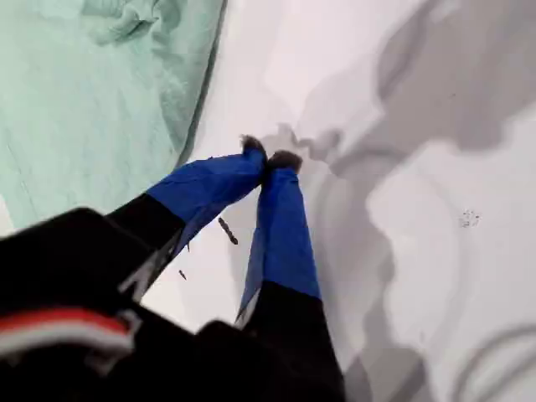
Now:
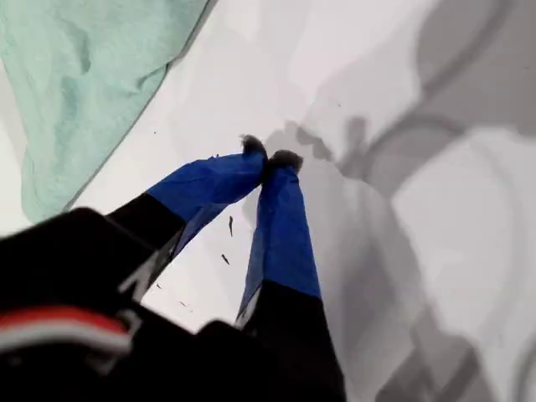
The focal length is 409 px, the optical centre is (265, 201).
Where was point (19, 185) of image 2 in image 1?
out of view
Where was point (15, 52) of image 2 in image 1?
out of view
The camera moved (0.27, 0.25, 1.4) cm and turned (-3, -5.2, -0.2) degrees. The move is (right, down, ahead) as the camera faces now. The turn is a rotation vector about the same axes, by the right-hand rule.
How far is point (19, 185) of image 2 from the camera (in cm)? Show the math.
In image 1: out of view, so can't triangulate
Depth by eye ≈ 31.8 cm
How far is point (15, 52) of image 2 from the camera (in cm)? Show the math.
In image 1: out of view, so can't triangulate
Depth by eye ≈ 29.8 cm
